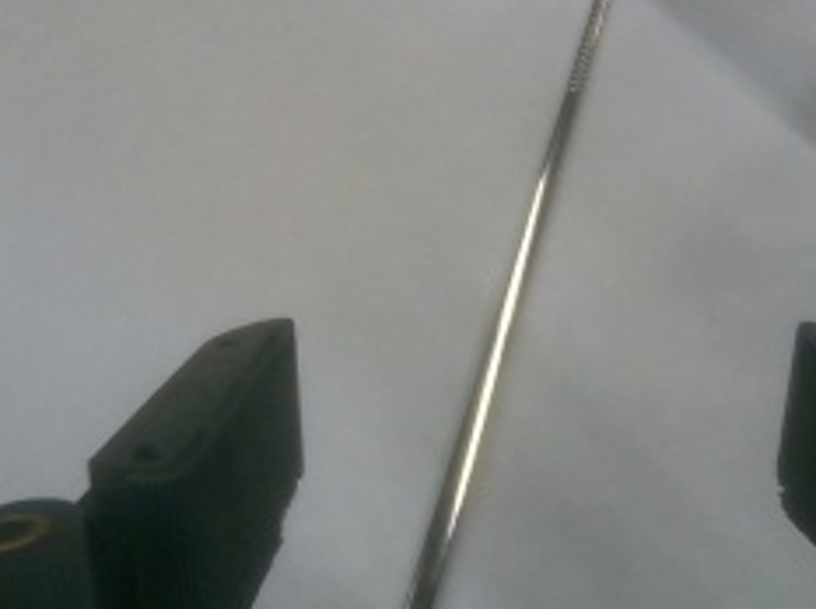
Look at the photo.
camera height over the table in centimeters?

About 16.2 centimetres

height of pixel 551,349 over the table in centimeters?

About 0.0 centimetres

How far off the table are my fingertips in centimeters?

About 5.4 centimetres

